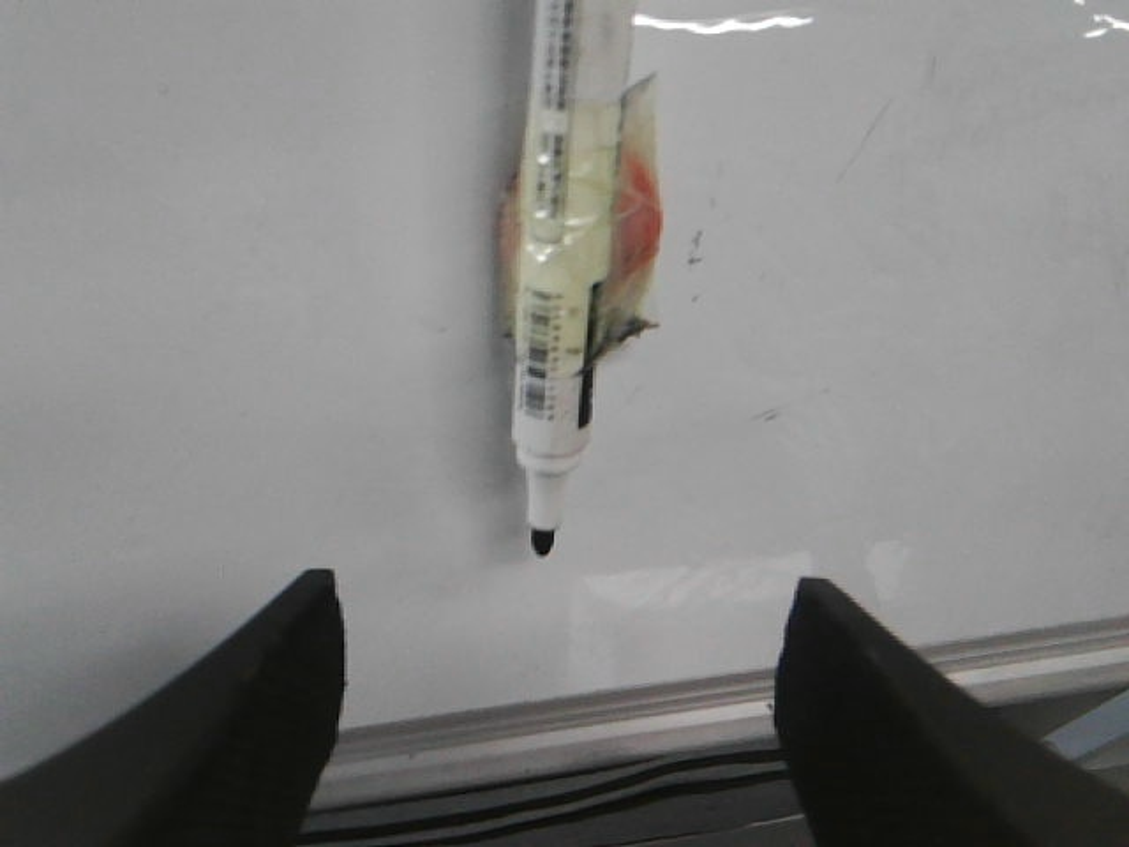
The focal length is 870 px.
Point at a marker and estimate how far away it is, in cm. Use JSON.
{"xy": [583, 36], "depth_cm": 13.7}
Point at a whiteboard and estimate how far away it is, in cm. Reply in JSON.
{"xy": [256, 357], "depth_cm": 16.8}
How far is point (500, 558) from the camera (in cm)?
19.2
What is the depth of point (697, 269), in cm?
17.3
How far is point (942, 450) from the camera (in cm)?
19.7
